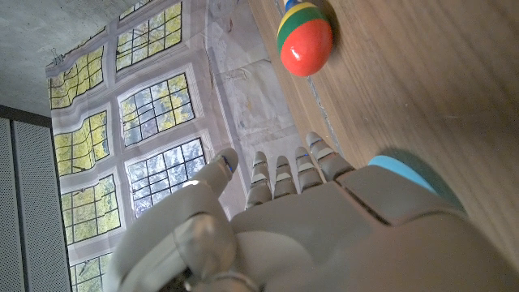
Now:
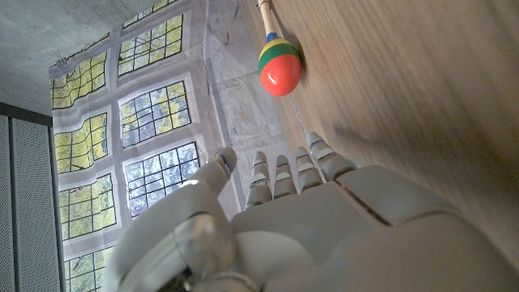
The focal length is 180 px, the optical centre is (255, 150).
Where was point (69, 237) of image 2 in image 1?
[74, 241]
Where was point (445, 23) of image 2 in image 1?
out of view
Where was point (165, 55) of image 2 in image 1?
[165, 46]
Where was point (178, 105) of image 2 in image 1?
[181, 99]
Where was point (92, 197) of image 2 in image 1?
[96, 199]
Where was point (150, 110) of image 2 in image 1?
[151, 106]
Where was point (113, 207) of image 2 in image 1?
[116, 209]
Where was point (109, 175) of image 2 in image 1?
[111, 176]
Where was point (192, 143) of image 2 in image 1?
[197, 140]
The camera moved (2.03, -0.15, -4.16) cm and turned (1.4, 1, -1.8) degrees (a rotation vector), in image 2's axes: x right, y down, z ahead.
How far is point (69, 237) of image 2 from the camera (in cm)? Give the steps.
Match in image 1: (74, 241)
Lens distortion: small, but non-square pixels can throw off triangulation
Depth: about 63.9 cm
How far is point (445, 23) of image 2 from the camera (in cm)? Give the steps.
Match in image 1: out of view, so can't triangulate
Depth: about 7.1 cm
